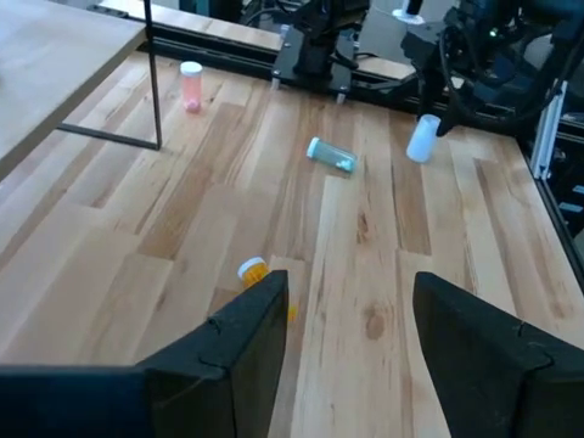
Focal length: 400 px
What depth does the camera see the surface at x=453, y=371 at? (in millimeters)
80 mm
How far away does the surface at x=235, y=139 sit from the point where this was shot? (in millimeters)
519 mm
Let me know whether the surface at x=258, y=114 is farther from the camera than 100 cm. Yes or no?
no
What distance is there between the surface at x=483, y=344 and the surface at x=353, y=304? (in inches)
12.2 in
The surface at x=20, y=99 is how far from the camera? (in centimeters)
28.0 cm
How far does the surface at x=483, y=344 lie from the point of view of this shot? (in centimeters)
6.8 cm
